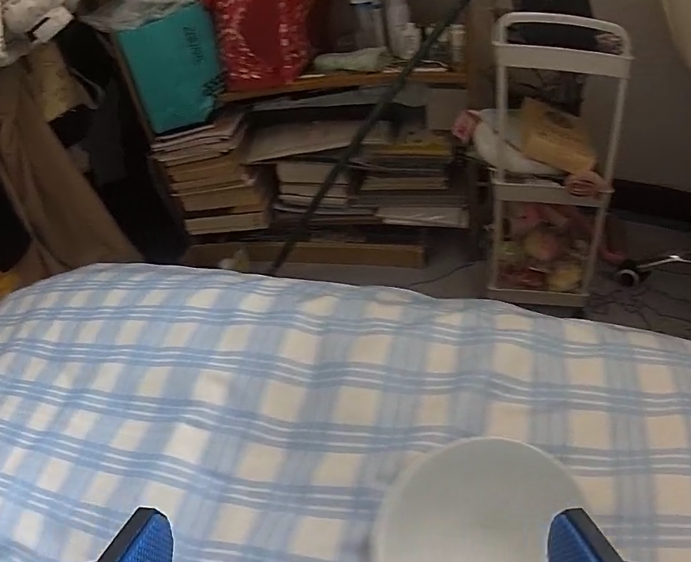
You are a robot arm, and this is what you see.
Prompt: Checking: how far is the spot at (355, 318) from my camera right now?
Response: 39.7 centimetres.

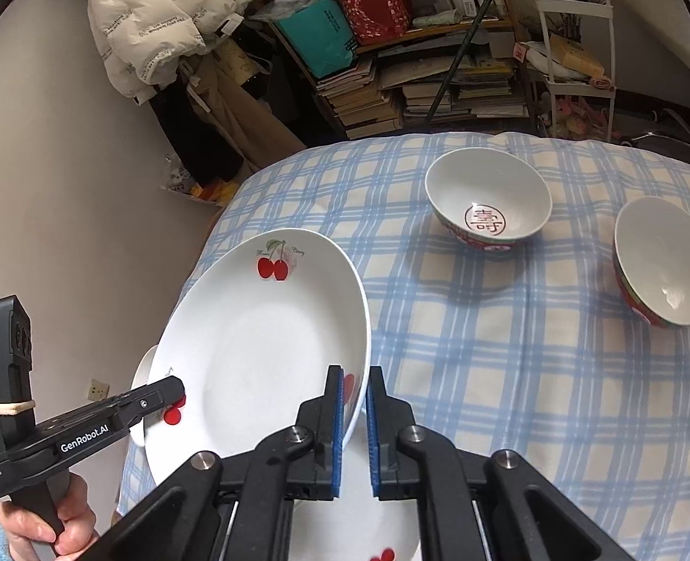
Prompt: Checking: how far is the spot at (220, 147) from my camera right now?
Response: 93.3 centimetres.

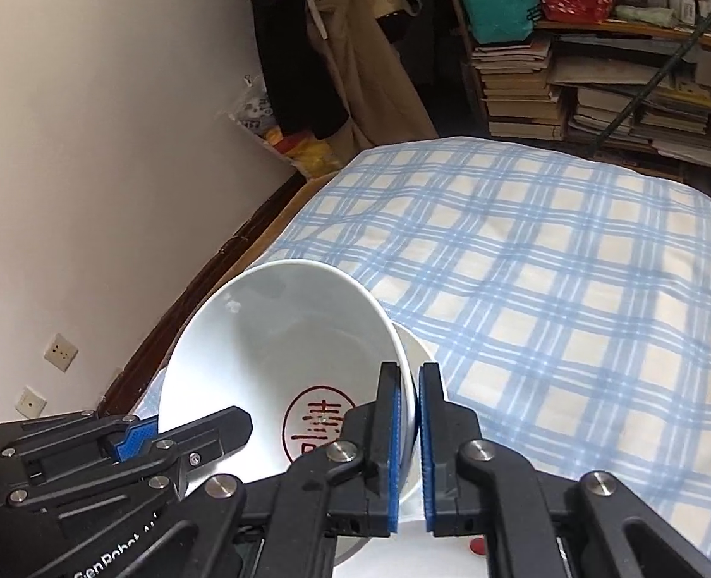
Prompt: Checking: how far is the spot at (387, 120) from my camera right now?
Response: 100.4 centimetres.

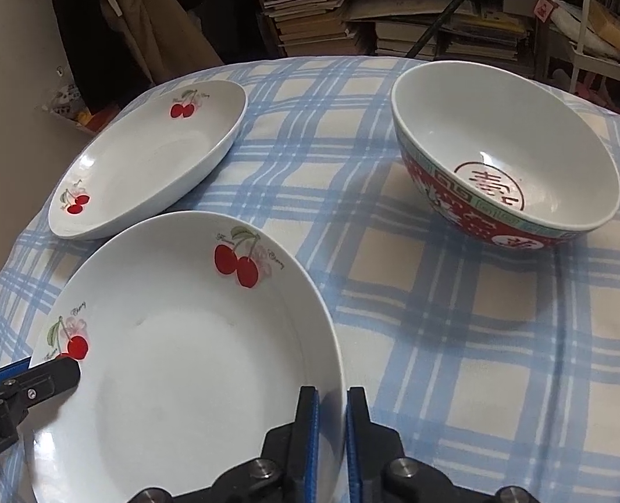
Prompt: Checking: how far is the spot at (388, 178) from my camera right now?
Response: 18.9 centimetres.

